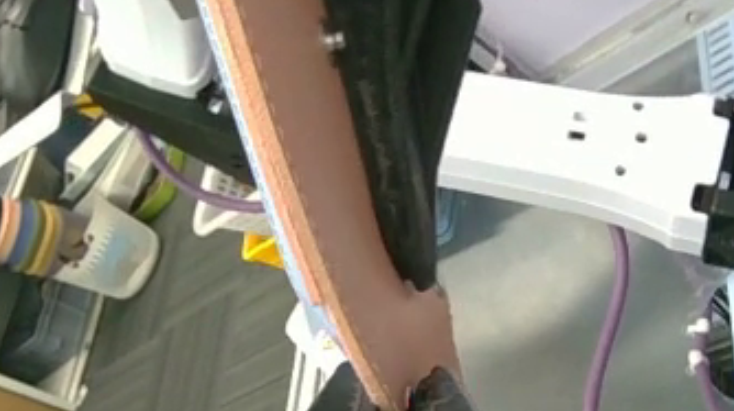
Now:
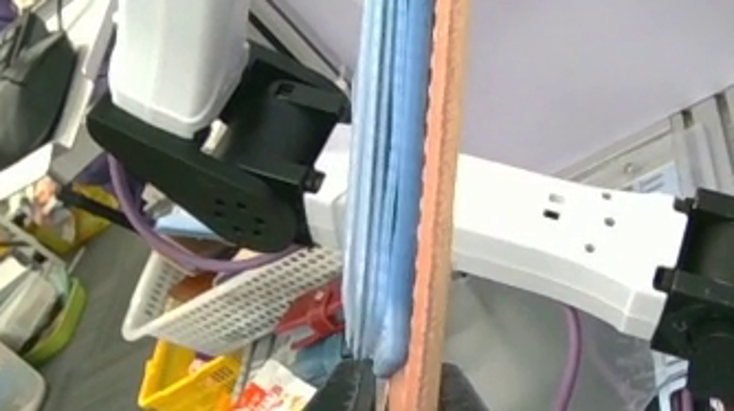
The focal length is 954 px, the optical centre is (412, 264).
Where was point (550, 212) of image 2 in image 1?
[574, 133]
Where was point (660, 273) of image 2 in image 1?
[699, 192]
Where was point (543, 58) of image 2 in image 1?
out of view
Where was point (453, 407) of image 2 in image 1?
on the gripper
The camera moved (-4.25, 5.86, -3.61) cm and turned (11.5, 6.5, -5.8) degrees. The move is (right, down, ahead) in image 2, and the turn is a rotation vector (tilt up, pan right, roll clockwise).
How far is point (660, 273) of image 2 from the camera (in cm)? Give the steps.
Match in image 1: (699, 192)
Lens distortion: small
Without the rotation = (699, 192) rotated by (-11.5, -6.5, 5.8) degrees = (582, 407)
Disparity in y = 407 − 273 = 134 px
Pixels from centre = 407 − 264 = 143 px
Depth = (focal length × move down − pixels from centre × move ahead) / disparity = (954 × 5.86 − 143 × (-3.61)) / 134 = (5590.44 − (-516.23)) / 134 = 6106.67 / 134 = 45.6 cm
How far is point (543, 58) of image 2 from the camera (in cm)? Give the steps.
Match in image 1: out of view, so can't triangulate
Depth by eye ≈ 77.2 cm
